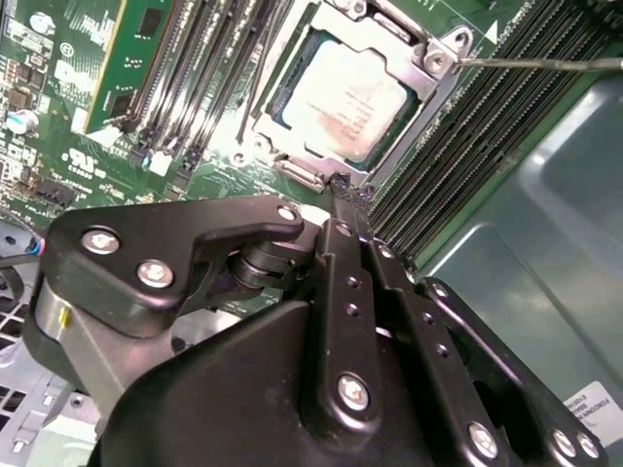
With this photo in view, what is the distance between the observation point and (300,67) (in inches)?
6.30

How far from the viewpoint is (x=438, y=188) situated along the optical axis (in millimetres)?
193

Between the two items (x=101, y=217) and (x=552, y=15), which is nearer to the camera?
(x=101, y=217)

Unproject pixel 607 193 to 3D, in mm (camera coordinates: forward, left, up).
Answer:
(145, -114, 15)

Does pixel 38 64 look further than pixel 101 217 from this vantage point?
Yes

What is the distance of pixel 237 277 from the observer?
108mm

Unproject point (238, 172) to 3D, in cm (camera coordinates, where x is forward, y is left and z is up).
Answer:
(18.9, 3.5, 2.9)

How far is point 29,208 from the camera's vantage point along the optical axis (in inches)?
7.81

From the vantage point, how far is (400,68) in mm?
157

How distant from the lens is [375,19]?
0.15m

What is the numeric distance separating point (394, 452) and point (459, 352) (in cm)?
4.9

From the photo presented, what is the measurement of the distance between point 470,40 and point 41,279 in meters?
0.17

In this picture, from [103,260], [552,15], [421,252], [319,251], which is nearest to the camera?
[103,260]

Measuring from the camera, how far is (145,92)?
16.3 cm

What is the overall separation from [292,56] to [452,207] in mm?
108

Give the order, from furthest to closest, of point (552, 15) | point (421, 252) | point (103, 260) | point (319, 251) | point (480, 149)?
point (421, 252) > point (480, 149) > point (552, 15) > point (319, 251) > point (103, 260)

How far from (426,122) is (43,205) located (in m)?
0.20

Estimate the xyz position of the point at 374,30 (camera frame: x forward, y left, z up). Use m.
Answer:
(0.151, -0.025, 0.079)

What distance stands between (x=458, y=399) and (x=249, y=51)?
14.6cm

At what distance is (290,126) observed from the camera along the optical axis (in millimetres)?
170

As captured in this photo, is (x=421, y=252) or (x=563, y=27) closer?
(x=563, y=27)

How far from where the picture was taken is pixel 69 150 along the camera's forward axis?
0.18 meters
